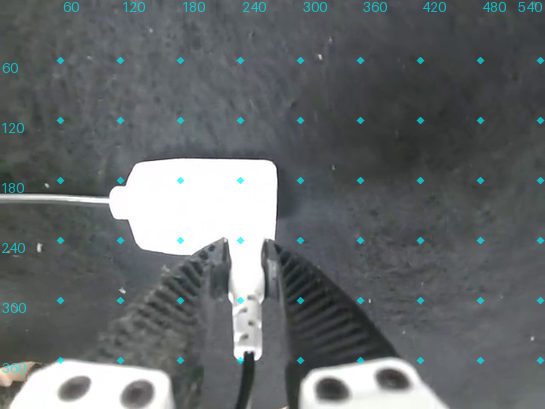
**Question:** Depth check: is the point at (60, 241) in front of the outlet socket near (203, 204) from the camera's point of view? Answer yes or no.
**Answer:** no

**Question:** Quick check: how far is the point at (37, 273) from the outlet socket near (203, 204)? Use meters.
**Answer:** 0.092

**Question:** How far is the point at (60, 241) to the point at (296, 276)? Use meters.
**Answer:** 0.103

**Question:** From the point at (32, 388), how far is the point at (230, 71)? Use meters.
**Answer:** 0.091

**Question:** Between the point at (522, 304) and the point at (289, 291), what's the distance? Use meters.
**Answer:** 0.140

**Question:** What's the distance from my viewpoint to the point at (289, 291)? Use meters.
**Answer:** 0.105

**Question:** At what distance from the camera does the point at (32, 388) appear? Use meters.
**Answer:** 0.073

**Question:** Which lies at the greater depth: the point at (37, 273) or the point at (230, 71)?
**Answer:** point at (37, 273)

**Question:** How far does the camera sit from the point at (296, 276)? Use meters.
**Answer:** 0.111

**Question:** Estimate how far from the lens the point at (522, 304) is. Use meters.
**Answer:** 0.182

